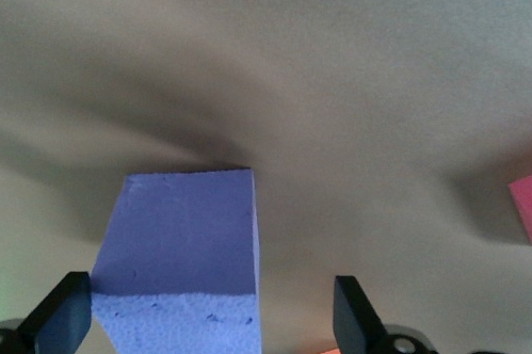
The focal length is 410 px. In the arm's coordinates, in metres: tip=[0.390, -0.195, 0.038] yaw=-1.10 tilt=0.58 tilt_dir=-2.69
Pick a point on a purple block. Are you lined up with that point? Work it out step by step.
Purple block: pixel (175, 275)
Going straight down, the gripper lands at: (213, 295)
Offset right in the picture ≈ -0.012 m
Offset up in the picture ≈ 0.021 m
Picture right, in the arm's axes = (cos(yaw), sin(yaw)) = (cos(-1.10), sin(-1.10)) = (0.454, -0.891)
Picture up, in the arm's axes = (-sin(yaw), cos(yaw)) = (0.891, 0.454)
Move = offset right · picture right + offset up · picture up = -0.012 · (0.454, -0.891) + 0.021 · (0.891, 0.454) = (0.013, 0.020) m
New position = tip + move = (0.390, -0.195) + (0.013, 0.020) = (0.403, -0.175) m
Distance to move = √(0.013² + 0.020²) = 0.024 m
Lined up (within 0.02 m)? 0.024 ≥ 0.02, so no
